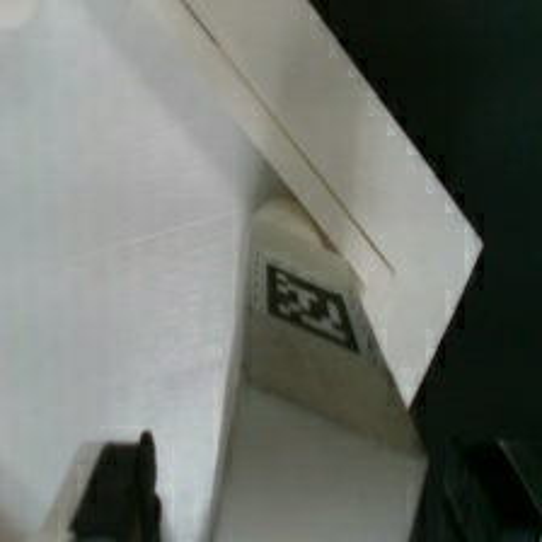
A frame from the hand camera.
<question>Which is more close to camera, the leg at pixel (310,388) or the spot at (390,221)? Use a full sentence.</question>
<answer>Looking at the leg at pixel (310,388) and the spot at (390,221), what sits nearer the lens is the leg at pixel (310,388).</answer>
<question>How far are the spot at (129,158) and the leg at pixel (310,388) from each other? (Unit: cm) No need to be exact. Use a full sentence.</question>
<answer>The real-world distance between the spot at (129,158) and the leg at pixel (310,388) is approximately 10 cm.</answer>
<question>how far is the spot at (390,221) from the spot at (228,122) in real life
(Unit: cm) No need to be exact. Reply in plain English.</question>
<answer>Straight-line distance, the spot at (228,122) to the spot at (390,221): 6 cm.</answer>
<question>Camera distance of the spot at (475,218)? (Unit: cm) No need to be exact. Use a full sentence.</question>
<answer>Looking through the camera, the spot at (475,218) is about 15 cm away.</answer>
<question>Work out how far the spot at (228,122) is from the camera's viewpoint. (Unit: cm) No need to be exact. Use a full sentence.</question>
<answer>The spot at (228,122) lies at roughly 14 cm from the camera.</answer>
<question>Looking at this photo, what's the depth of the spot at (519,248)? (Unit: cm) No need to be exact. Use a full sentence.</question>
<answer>The distance between the camera and the spot at (519,248) comes out to 15 cm.</answer>
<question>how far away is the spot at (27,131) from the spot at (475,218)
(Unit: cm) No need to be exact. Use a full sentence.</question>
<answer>The distance from the spot at (475,218) to the spot at (27,131) is 17 cm.</answer>
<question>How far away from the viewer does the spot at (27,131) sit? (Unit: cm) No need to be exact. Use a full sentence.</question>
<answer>The distance between the camera and the spot at (27,131) comes out to 14 cm.</answer>
